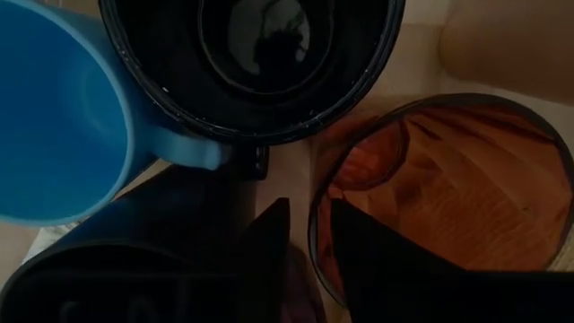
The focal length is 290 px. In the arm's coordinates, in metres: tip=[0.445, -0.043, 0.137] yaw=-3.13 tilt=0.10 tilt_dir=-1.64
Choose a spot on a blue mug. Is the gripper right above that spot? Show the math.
Blue mug: at (54, 117)
Going straight down, the gripper lands at: (302, 156)
Offset right in the image ~ -0.138 m
Offset up in the image ~ 0.034 m
Image right, in the arm's axes = (cos(yaw), sin(yaw)) = (cos(-3.13), sin(-3.13)) = (-1.000, -0.012)
Image up, in the arm's axes = (-sin(yaw), cos(yaw)) = (0.012, -1.000)
Move = offset right * image right + offset up * image up = -0.138 * (-1.000, -0.012) + 0.034 * (0.012, -1.000) = (0.138, -0.032) m
Goal = tip + move = (0.445, -0.043) + (0.138, -0.032) = (0.583, -0.075) m
Distance to move = sqrt(0.138**2 + (-0.032)**2) = 0.142 m
Lined up (within 0.02 m)? 0.142 >= 0.02, so no
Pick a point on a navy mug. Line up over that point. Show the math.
Navy mug: at (260, 62)
Going straight down, the gripper lands at: (302, 156)
Offset right in the image ~ -0.027 m
Offset up in the image ~ 0.063 m
Image right, in the arm's axes = (cos(yaw), sin(yaw)) = (cos(-3.13), sin(-3.13)) = (-1.000, -0.012)
Image up, in the arm's axes = (-sin(yaw), cos(yaw)) = (0.012, -1.000)
Move = offset right * image right + offset up * image up = -0.027 * (-1.000, -0.012) + 0.063 * (0.012, -1.000) = (0.028, -0.063) m
Goal = tip + move = (0.445, -0.043) + (0.028, -0.063) = (0.473, -0.106) m
Distance to move = sqrt(0.028**2 + (-0.063)**2) = 0.069 m
Lined up before moving (within 0.02 m)? 0.069 >= 0.02, so no
